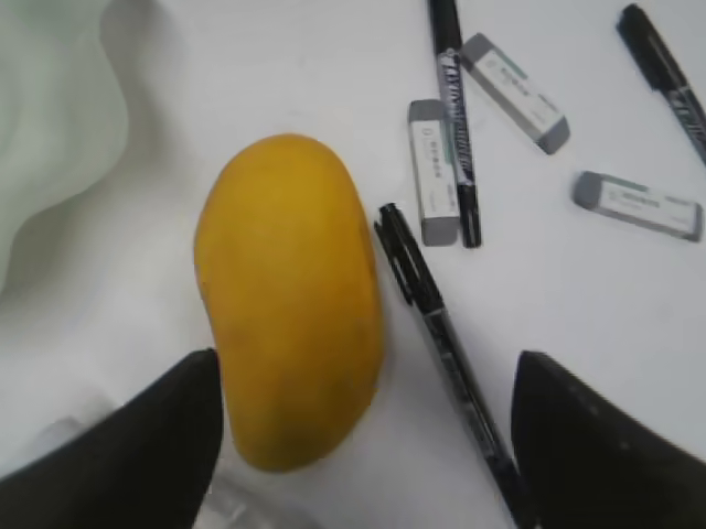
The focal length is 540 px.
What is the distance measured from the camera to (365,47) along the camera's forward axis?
25.6cm

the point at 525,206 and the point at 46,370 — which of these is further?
the point at 525,206

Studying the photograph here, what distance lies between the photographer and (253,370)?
178 millimetres

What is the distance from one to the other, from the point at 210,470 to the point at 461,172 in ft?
0.56

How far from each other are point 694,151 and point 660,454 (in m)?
0.24

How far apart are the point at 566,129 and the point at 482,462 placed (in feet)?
0.50

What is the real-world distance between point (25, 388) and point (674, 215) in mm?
281

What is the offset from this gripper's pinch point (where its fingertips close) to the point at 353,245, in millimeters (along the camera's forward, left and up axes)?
(66, 2, 32)

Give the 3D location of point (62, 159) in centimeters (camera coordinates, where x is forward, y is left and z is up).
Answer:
(20.8, 11.0, 3.3)

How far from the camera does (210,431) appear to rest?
0.11 m

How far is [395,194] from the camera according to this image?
24.3 centimetres

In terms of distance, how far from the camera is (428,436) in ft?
0.73

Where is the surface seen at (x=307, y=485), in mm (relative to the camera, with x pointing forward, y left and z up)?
(213, 18, -94)

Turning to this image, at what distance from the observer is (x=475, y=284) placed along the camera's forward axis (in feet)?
0.78

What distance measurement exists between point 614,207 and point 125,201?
0.21m

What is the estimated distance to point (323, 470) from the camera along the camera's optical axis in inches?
8.47

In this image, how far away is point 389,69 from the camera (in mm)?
256

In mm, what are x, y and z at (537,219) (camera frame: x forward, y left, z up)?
(249, -84, 11)

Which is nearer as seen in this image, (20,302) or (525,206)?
(20,302)

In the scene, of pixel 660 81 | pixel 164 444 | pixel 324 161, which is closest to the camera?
pixel 164 444

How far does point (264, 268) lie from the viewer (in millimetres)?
176

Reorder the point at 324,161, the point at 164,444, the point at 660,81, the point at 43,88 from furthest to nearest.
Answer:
the point at 660,81 > the point at 43,88 > the point at 324,161 > the point at 164,444

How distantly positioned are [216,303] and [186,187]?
0.07 meters

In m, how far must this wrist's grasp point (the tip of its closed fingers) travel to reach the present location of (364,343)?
0.06

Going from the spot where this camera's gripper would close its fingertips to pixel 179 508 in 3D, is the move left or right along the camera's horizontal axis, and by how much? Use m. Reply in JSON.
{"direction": "left", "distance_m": 0.033}

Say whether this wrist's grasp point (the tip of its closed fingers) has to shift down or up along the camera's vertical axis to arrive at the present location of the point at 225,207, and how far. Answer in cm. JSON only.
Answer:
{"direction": "up", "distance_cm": 4.5}

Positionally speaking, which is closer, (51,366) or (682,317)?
(51,366)
